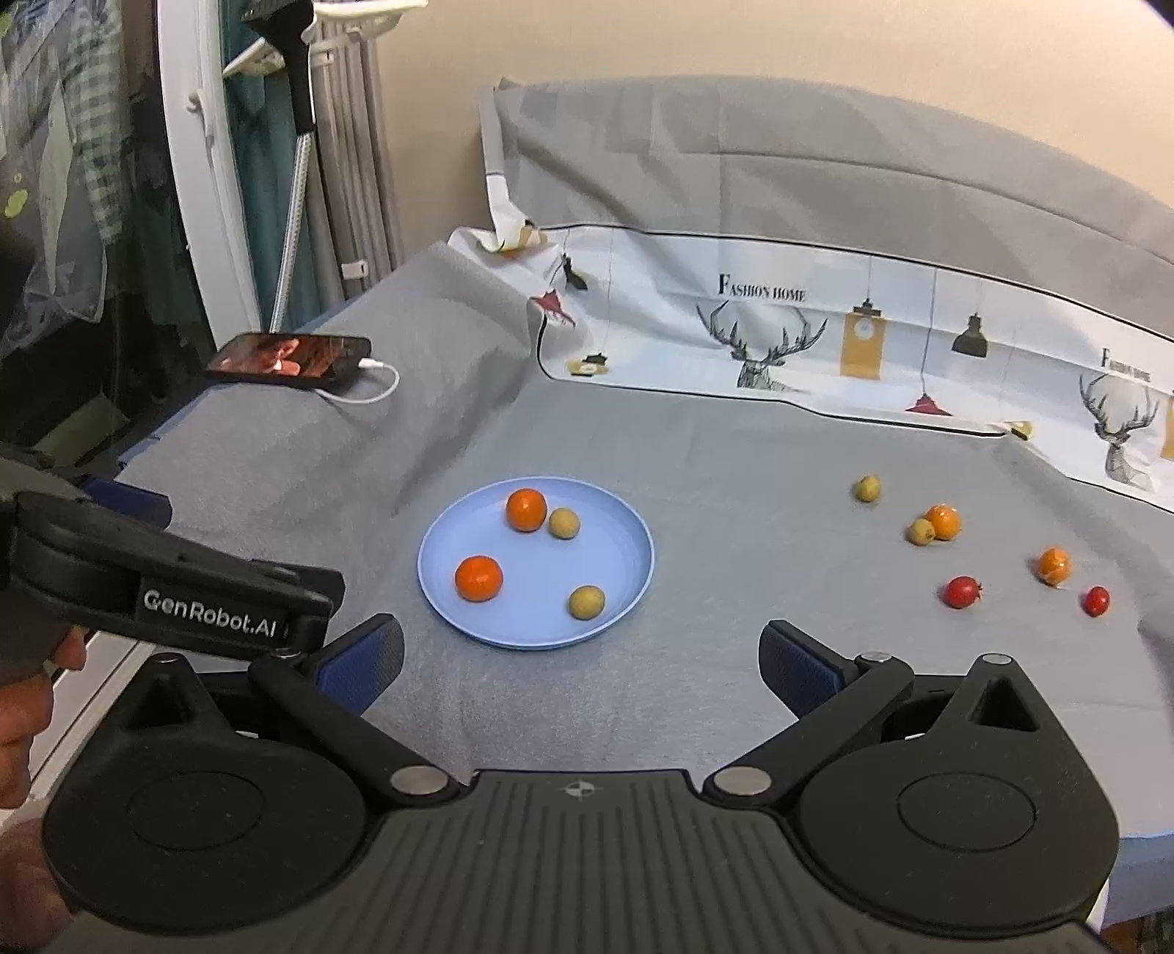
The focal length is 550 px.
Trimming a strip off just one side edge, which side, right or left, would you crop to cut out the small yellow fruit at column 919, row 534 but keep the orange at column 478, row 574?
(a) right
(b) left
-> a
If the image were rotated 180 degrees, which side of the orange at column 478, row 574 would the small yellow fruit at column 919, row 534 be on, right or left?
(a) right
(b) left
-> b
